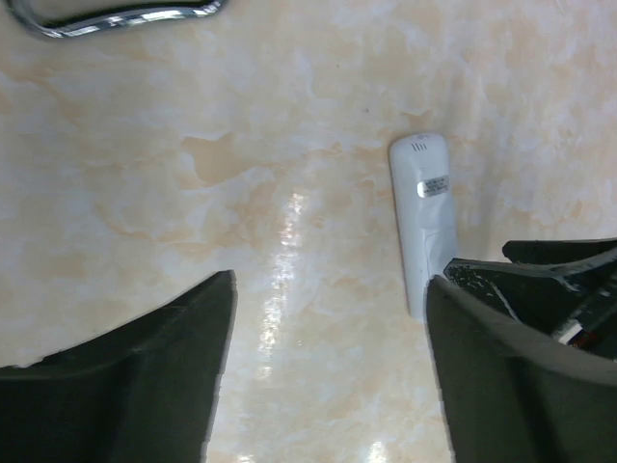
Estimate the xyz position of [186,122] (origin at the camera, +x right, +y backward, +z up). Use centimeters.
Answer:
(-6.8, -23.7, 6.1)

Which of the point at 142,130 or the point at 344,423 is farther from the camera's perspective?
the point at 344,423

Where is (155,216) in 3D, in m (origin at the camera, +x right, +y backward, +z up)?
(-0.086, -0.239, 0.008)

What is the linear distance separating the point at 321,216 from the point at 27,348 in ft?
0.597

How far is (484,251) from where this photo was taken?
351 millimetres

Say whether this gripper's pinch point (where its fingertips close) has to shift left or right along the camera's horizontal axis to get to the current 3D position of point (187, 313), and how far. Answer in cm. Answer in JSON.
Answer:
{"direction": "left", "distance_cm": 3.6}

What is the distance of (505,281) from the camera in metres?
0.241

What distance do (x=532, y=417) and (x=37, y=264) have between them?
23.3 centimetres

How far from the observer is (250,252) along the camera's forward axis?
0.265 metres

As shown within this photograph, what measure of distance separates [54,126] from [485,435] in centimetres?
22.8

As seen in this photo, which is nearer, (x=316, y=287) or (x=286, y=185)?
(x=286, y=185)

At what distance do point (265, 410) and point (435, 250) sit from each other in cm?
16.5

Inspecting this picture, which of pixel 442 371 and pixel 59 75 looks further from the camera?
pixel 59 75

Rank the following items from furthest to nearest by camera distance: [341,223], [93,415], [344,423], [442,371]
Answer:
[344,423], [341,223], [442,371], [93,415]

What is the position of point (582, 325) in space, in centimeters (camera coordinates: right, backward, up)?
(14.0, -20.6, -4.8)

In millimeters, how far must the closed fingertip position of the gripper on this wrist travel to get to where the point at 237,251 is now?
124

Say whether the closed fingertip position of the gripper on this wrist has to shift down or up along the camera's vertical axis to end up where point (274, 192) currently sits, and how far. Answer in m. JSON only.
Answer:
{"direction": "up", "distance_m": 0.044}

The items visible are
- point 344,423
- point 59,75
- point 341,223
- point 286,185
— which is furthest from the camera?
point 344,423

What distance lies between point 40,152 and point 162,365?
17.2 cm

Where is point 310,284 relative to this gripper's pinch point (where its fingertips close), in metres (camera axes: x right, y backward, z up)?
(-0.004, -0.137, -0.017)

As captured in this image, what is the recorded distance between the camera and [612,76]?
385 mm

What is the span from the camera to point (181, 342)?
0.331 feet

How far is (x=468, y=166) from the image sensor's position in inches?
12.89

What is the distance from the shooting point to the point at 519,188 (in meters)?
0.357

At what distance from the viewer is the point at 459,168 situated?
32.5 centimetres

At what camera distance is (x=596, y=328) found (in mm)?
206

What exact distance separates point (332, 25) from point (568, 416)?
0.847 ft
